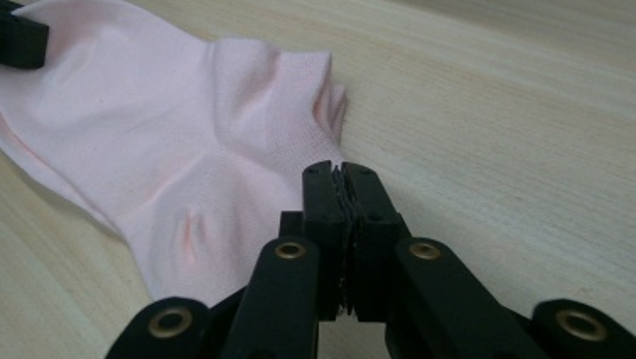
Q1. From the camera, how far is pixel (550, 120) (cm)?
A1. approximately 12.2 cm

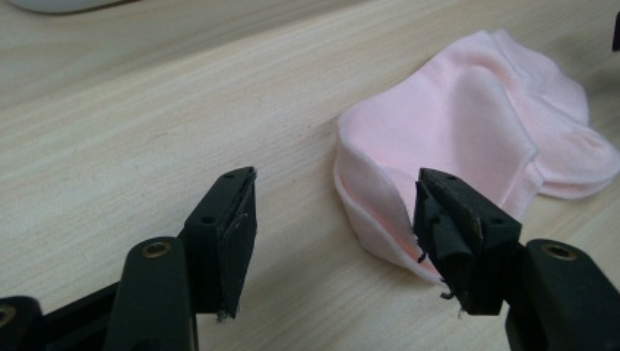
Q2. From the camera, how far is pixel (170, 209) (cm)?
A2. approximately 12.8 cm

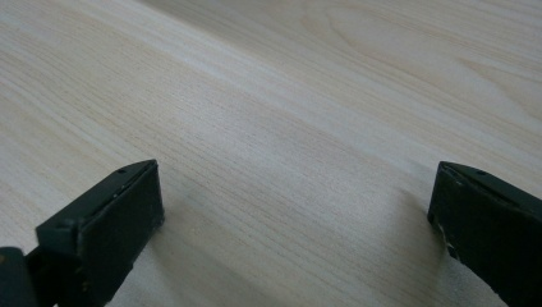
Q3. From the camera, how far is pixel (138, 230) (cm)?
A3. approximately 7.1 cm

